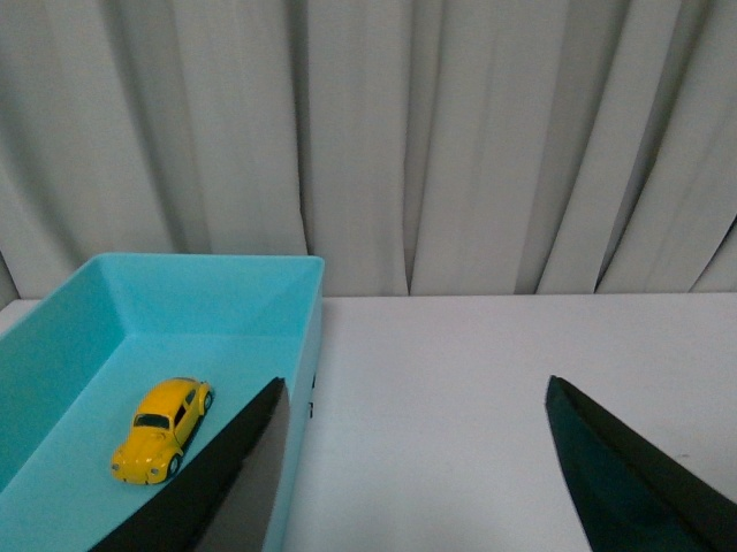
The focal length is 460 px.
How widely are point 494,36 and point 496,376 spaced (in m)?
0.32

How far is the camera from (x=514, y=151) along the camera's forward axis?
470mm

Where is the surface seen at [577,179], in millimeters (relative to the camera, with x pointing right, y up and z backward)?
(225, 110, -491)

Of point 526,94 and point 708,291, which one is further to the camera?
point 708,291

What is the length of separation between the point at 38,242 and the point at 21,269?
55 millimetres

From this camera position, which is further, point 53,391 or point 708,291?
point 708,291

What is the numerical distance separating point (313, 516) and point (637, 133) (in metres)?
0.47

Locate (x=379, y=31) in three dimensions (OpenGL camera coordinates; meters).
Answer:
(0.010, 0.224, -0.407)

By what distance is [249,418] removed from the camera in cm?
8.4

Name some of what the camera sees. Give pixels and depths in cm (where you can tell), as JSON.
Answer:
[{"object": "yellow beetle toy", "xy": [162, 429], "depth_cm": 35.5}, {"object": "turquoise box", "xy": [232, 289]}]

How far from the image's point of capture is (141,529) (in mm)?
60

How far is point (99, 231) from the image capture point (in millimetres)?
533

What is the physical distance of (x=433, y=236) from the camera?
53.0cm

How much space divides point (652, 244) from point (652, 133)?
0.436ft

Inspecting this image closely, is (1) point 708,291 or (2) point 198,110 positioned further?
(1) point 708,291

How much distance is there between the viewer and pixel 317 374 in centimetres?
46.3

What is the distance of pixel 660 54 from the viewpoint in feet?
1.38

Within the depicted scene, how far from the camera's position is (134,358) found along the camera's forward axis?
1.564 feet
